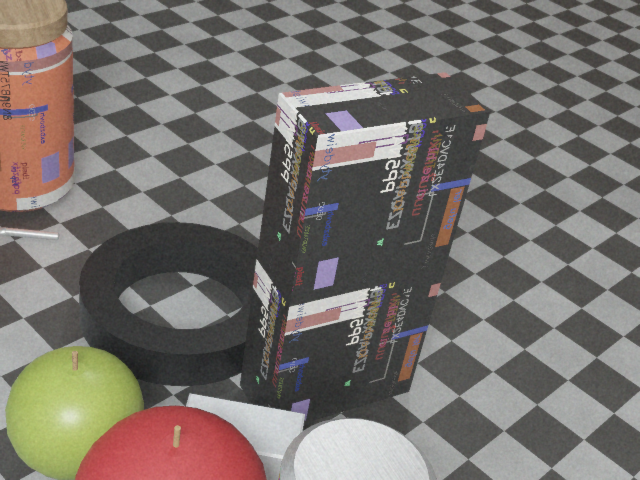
Prompt: What is the distance between the camera and pixel (66, 367)?
Response: 43 centimeters

Prompt: At what distance from the camera does the box at (356, 239) appear?
Response: 43 centimeters

Prompt: Checking: how far is pixel (64, 439) from my camera right now?
Response: 42 centimeters

Prompt: Estimate the true distance between the box at (356, 239) and pixel (66, 367).
Response: 14 centimeters

Prompt: Which sits closer to the camera, pixel (284, 464) or pixel (409, 273), in this frame?
Response: pixel (284, 464)

